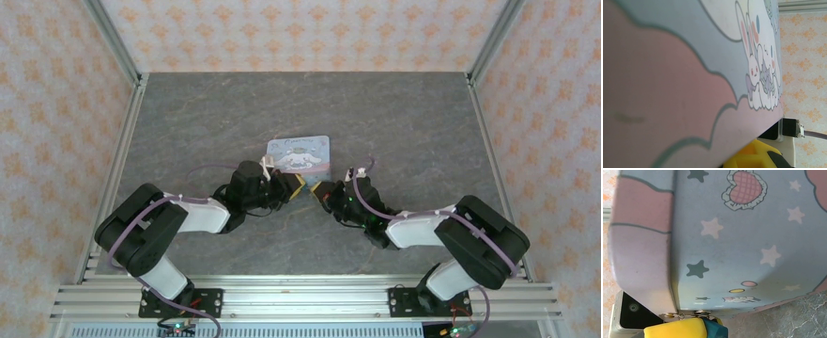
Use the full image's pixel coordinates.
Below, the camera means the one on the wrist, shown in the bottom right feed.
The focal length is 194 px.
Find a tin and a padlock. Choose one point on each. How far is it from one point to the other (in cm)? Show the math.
Tin: pixel (745, 237), depth ~ 6.2 cm
Padlock: pixel (717, 333), depth ~ 11.4 cm
Gap in the image plane ~ 4.7 cm
Depth gap = 11.4 - 6.2 = 5.2 cm
Total distance = sqrt(gap in the image plane**2 + depth gap**2) = sqrt(4.7**2 + 5.2**2) = 7.0 cm
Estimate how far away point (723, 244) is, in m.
0.06
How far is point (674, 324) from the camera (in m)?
0.12
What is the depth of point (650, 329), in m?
0.12
